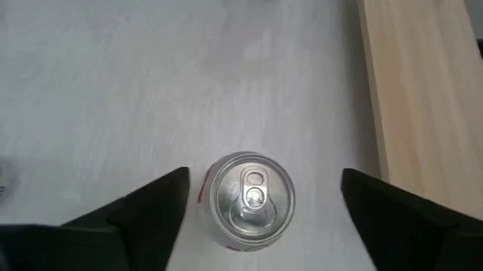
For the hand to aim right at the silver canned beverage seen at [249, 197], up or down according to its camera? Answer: Down.
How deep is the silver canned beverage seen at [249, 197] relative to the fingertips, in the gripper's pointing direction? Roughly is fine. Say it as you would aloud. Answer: Three centimetres.
